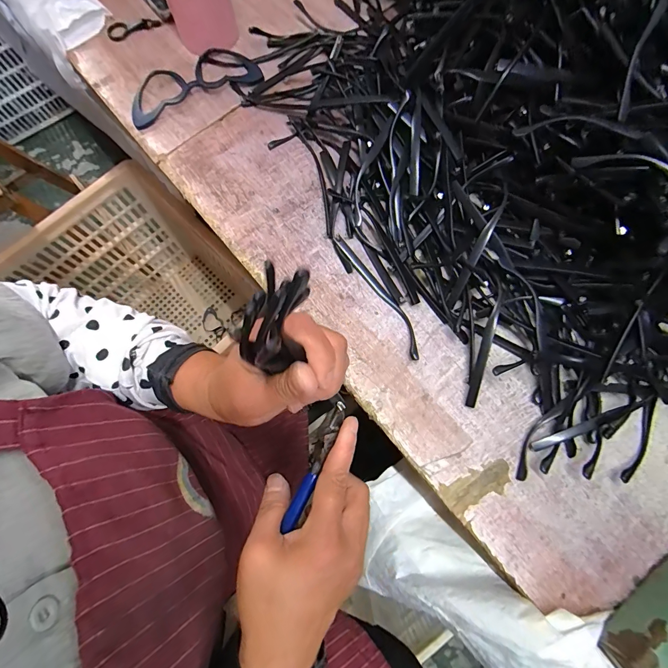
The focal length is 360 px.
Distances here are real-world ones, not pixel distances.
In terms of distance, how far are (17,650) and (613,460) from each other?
1.294 ft

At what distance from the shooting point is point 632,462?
0.298m

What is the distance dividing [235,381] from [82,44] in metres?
0.499

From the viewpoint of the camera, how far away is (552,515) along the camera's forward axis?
291mm

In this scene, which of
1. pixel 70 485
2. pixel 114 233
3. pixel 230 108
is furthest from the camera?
pixel 114 233

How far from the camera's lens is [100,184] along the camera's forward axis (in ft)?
2.515

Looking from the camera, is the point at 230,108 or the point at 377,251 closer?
the point at 377,251

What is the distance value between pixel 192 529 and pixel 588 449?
1.057 ft

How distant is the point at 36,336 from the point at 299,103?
34.5cm

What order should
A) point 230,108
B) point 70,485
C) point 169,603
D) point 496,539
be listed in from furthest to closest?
point 230,108 > point 496,539 > point 169,603 > point 70,485

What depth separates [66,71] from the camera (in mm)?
446

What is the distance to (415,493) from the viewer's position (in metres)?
0.374

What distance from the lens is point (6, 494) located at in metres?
0.173

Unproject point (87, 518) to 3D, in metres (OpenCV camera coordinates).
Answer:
(-0.125, 0.094, 0.182)

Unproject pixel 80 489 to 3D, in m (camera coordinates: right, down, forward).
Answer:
(-0.132, 0.081, 0.187)

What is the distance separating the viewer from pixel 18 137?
1304mm

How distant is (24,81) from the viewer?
3.885ft

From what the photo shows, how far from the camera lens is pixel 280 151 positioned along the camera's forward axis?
0.384 m

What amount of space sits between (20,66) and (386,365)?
1.586m

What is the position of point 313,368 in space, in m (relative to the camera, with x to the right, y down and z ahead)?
(-0.011, 0.019, 0.193)

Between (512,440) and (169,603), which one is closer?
(169,603)

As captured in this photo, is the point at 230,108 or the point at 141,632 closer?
the point at 141,632

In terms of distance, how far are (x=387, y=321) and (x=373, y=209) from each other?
0.118 m
